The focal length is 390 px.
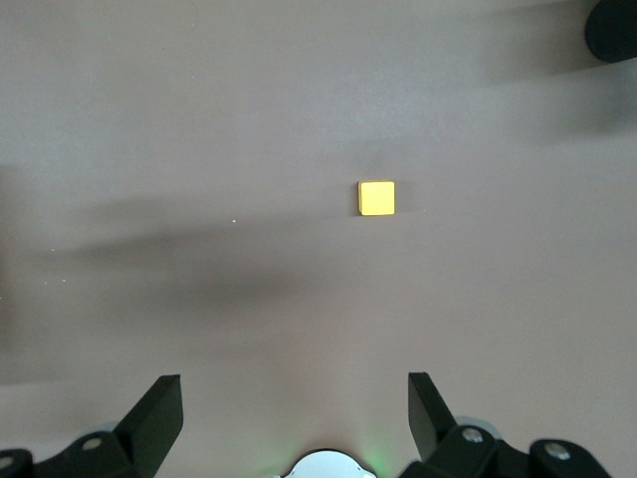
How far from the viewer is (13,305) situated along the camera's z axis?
666 millimetres

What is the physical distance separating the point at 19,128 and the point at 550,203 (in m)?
0.857

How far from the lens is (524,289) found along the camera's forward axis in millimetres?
654

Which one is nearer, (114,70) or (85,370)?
(114,70)

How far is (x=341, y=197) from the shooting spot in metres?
0.623

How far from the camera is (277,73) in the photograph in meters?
0.582

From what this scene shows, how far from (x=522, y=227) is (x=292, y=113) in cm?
41.6

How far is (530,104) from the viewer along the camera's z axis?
0.589m

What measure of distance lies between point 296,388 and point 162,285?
30.0cm

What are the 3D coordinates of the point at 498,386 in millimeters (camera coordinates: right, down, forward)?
(322, 266, 695)

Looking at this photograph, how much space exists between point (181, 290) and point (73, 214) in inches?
8.47

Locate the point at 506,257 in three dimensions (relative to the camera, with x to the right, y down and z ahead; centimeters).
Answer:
(31.0, 2.8, 64.2)

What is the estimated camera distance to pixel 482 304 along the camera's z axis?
2.168 ft

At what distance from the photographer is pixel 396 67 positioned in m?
0.579

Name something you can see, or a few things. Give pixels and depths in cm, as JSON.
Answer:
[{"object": "block", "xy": [376, 197], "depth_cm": 57.9}]

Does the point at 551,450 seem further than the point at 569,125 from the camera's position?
No

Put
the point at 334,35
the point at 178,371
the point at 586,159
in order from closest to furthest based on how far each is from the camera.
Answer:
the point at 334,35 < the point at 586,159 < the point at 178,371

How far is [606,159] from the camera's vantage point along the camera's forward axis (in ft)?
1.989
